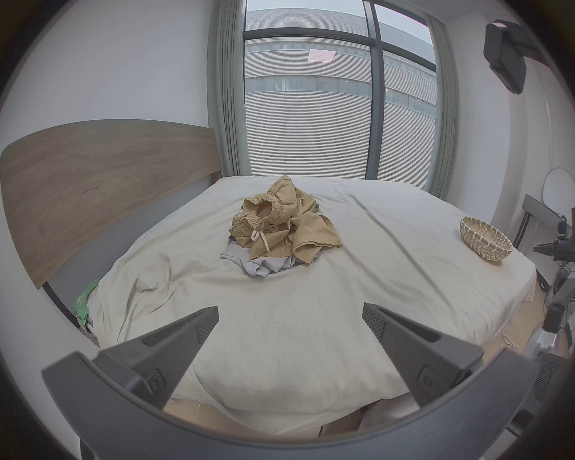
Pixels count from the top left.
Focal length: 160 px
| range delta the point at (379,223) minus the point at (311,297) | 0.271 metres |
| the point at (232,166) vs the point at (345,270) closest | the point at (345,270) |
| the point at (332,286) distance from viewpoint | 0.318 metres |
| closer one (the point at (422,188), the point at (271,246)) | the point at (271,246) |
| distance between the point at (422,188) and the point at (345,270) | 2.172 metres |
